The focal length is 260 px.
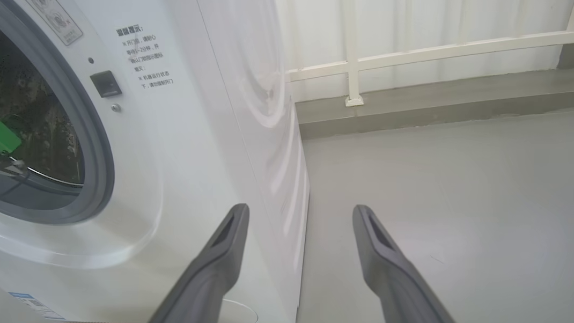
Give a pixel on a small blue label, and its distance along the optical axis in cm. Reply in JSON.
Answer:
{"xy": [24, 298], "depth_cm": 49.1}

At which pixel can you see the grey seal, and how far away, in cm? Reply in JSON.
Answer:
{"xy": [94, 154], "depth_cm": 29.2}

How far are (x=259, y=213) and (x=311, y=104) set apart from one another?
3.109 feet

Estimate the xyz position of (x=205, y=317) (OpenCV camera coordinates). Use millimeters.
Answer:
(-21, 39, 63)

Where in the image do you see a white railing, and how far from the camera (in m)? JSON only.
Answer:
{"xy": [432, 51], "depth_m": 1.007}

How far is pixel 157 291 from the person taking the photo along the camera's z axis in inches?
15.88

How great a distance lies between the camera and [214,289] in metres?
0.071

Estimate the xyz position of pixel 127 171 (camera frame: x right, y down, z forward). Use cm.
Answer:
(-18.1, 1.2, 30.3)

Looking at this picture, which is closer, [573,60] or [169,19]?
[169,19]

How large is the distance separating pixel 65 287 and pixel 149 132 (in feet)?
1.325

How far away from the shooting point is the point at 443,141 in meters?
0.881

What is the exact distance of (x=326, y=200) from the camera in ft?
2.463

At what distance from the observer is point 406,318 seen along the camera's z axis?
0.194ft

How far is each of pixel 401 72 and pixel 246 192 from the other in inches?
42.44

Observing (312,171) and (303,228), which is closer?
(303,228)

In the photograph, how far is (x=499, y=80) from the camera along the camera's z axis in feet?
3.454

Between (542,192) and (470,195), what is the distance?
0.531 feet

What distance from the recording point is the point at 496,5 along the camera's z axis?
93.2 cm

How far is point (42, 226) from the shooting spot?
385mm

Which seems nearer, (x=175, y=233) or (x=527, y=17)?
(x=175, y=233)
